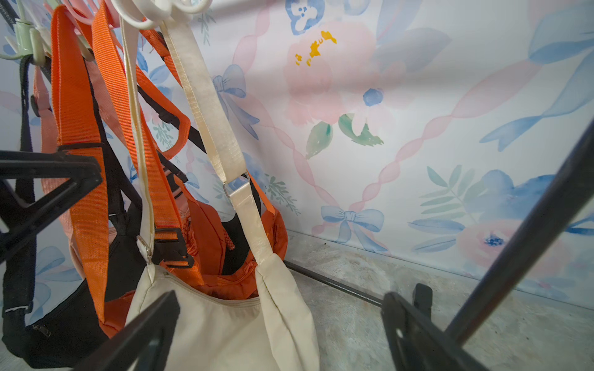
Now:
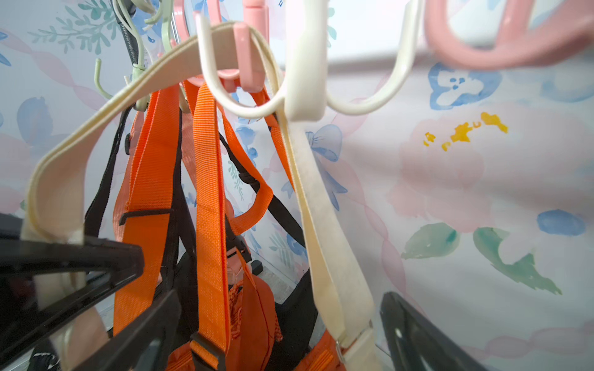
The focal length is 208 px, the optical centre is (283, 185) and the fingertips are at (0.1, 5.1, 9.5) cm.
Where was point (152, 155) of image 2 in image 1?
[69, 95]
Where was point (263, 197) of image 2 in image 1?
[183, 128]
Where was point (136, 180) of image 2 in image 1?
[61, 116]
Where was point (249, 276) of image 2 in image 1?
[191, 199]
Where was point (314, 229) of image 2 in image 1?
[197, 105]
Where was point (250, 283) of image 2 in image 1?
[194, 203]
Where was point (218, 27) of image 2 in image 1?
out of view
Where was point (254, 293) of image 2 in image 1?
[200, 210]
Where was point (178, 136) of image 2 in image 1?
[89, 84]
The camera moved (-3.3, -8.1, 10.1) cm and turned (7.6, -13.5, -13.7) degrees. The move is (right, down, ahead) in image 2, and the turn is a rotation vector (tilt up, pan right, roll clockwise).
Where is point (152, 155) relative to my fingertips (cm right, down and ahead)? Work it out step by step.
Match in image 1: (69, 95)
Lens distortion: small, but non-square pixels can throw off triangulation
Depth ≈ 18.9 cm
Right of the camera = (x - centre x) * depth / focal length = (152 - 283) * 18.9 / 208 = -11.9 cm
Down from the camera = (y - centre y) * depth / focal length = (155 - 185) * 18.9 / 208 = -2.7 cm
From the fingertips = (right, down, depth) - fingertips = (-11.9, -2.7, 18.9) - (0.1, 5.1, 9.5) = (-12.0, -7.8, 9.4) cm
Between the fingers? no
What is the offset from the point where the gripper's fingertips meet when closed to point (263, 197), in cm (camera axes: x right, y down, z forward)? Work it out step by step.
Match in image 1: (183, 128)
Lens distortion: small, but non-square pixels can throw off triangulation
Depth ≈ 26.8 cm
Right of the camera = (x - centre x) * depth / focal length = (263 - 283) * 26.8 / 208 = -2.6 cm
Down from the camera = (y - centre y) * depth / focal length = (197 - 185) * 26.8 / 208 = 1.5 cm
From the fingertips = (right, down, depth) - fingertips = (-2.6, 1.5, 26.8) - (0.1, 5.1, 9.5) = (-2.7, -3.6, 17.3) cm
Between the fingers? no
